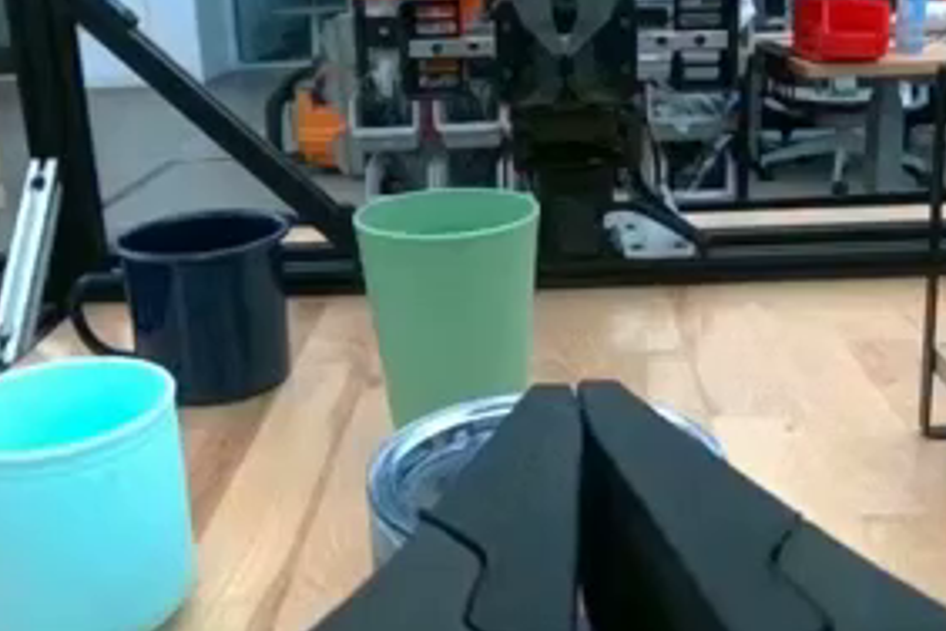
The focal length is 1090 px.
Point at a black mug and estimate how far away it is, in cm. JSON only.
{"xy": [216, 307], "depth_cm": 58.5}
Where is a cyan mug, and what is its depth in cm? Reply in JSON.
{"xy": [45, 454], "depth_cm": 35.4}
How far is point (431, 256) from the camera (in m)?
0.46
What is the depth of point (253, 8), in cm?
508.9
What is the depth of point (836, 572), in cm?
6.5
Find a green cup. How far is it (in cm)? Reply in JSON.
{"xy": [454, 313], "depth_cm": 47.5}
